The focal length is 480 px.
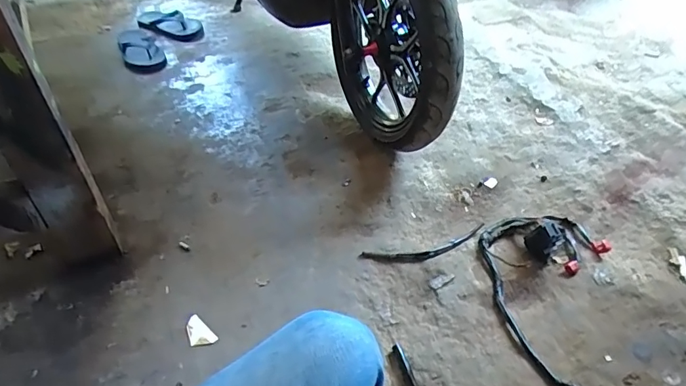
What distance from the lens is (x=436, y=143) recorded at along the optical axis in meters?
1.219

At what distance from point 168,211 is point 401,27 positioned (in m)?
0.665

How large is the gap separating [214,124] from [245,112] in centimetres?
9.1

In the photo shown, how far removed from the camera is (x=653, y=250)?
995 millimetres

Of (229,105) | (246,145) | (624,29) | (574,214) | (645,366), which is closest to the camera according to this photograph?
(645,366)

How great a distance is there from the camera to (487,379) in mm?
796

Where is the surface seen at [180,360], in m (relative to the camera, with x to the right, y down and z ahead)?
(-0.277, 0.285, 0.820)

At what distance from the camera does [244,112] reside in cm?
132.7

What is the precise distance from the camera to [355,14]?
1137mm

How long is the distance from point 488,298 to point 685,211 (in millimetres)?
518

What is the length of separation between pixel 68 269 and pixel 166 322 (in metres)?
0.242

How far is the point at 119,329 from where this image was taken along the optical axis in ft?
2.810

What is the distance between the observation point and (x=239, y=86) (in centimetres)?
140.8

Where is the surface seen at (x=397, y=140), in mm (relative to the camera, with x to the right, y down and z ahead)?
(123, -119, 1081)

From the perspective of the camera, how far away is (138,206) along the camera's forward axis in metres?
1.086

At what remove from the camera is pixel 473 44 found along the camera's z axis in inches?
60.61

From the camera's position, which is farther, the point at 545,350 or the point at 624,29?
the point at 624,29

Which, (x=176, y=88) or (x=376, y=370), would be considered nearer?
(x=376, y=370)

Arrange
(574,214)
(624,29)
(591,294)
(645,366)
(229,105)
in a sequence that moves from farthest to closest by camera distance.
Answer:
(624,29) > (229,105) > (574,214) > (591,294) > (645,366)

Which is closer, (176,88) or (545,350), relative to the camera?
(545,350)

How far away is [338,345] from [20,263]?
2.766ft

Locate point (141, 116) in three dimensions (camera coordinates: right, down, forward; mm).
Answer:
(-561, -212, 1336)

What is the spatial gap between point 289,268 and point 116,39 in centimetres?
117.1
